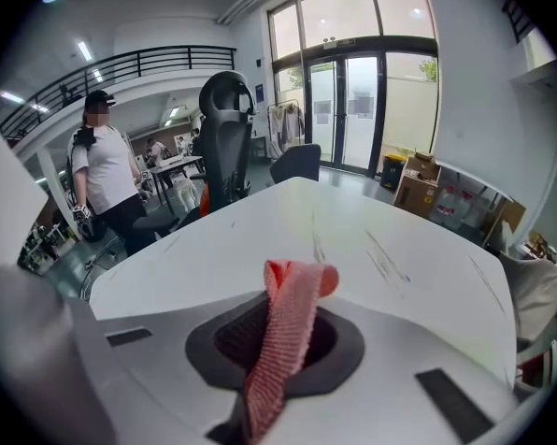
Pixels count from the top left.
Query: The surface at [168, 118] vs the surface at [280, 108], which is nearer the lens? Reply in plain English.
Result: The surface at [280, 108] is the nearer one.
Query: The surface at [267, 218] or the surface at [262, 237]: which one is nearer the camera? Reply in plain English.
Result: The surface at [262, 237], I think.
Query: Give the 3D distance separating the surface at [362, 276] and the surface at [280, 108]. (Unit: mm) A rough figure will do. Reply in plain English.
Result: roughly 3591 mm
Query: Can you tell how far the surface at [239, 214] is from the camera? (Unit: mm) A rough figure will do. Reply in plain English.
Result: 335 mm from the camera.
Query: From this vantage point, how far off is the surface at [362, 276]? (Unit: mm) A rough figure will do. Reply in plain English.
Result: The surface at [362, 276] sits about 180 mm away.
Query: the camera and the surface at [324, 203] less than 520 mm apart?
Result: Yes
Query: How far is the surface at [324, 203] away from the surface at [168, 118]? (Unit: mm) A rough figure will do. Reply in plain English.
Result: I get 6820 mm.
